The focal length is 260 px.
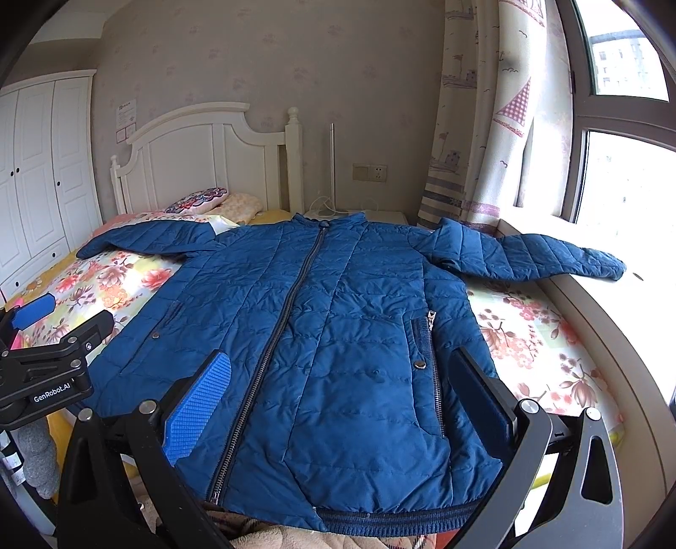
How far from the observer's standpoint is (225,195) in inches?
46.92

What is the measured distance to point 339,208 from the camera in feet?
4.398

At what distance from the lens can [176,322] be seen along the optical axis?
1.035 ft

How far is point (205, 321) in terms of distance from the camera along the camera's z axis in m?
0.315

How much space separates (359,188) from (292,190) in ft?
1.160

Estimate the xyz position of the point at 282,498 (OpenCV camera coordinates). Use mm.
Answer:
(-42, 161, 136)

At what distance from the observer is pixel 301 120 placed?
1146mm

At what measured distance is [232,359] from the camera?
26.2cm

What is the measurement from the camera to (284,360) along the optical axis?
0.862 ft

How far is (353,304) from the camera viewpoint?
1.144 feet

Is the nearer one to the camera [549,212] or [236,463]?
[236,463]

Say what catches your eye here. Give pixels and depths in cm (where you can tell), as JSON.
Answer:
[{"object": "zipper", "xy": [292, 304], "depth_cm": 35.4}, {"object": "window ledge", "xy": [600, 304]}]

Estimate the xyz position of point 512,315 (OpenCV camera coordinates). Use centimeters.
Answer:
(27.9, 6.0, 35.1)

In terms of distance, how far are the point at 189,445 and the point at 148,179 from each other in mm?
1920

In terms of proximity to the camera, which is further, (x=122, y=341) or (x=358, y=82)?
(x=358, y=82)

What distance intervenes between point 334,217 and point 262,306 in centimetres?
92.3

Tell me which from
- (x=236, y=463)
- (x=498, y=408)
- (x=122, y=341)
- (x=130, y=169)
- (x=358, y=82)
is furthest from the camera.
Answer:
(x=130, y=169)

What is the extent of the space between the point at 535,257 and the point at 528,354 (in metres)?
0.220
